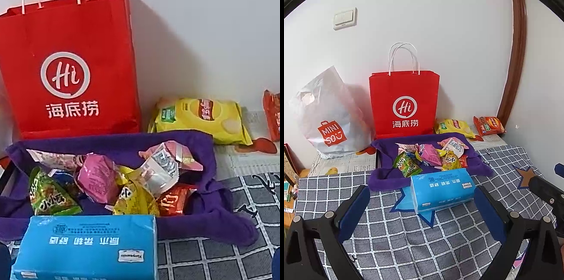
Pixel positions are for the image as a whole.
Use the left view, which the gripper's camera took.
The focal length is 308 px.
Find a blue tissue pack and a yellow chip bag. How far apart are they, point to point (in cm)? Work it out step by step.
Blue tissue pack: at (89, 255), depth: about 30.7 cm
Yellow chip bag: at (201, 118), depth: about 56.2 cm
Gap in the image plane: about 23.9 cm
Depth gap = 56.2 - 30.7 = 25.5 cm
Straight-line distance = sqrt(gap in the image plane^2 + depth gap^2) = sqrt(23.9^2 + 25.5^2) = 34.9 cm
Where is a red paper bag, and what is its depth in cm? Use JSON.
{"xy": [67, 66], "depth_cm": 47.7}
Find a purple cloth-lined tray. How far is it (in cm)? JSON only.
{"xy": [203, 221], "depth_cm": 36.7}
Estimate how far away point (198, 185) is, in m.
0.430
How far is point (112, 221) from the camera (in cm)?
34.2
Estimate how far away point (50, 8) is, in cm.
41.4
